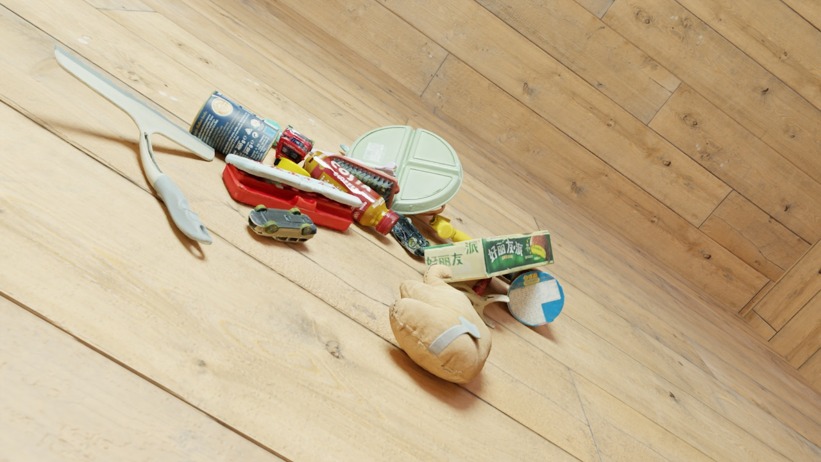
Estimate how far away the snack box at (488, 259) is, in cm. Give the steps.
Opposite edges: (427, 265), (551, 244)
True size ≈ 21.0 cm
Size in the image = sqrt((551 - 427)^2 + (265 - 244)^2) = 126 px
Focal length ≈ 590 px
Depth = focal length * true size / size in the image = 590 * 21.0 / 126 = 98.3 cm
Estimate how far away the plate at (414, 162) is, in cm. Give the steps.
Opposite edges: (373, 129), (441, 208)
True size ≈ 19.6 cm
Size in the image = sqrt((441 - 373)^2 + (208 - 129)^2) = 104 px
Depth = focal length * true size / size in the image = 590 * 19.6 / 104 = 111.2 cm
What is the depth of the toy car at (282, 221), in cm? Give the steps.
Opposite edges: (248, 221), (317, 228)
True size ≈ 8.8 cm
Size in the image = sqrt((317 - 248)^2 + (228 - 221)^2) = 69 px
Depth = focal length * true size / size in the image = 590 * 8.8 / 69 = 75.2 cm
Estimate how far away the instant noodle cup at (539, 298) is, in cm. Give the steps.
Opposite edges: (507, 295), (564, 295)
True size ≈ 10.3 cm
Size in the image = 564 - 507 = 57 px
Depth = focal length * true size / size in the image = 590 * 10.3 / 57 = 106.6 cm
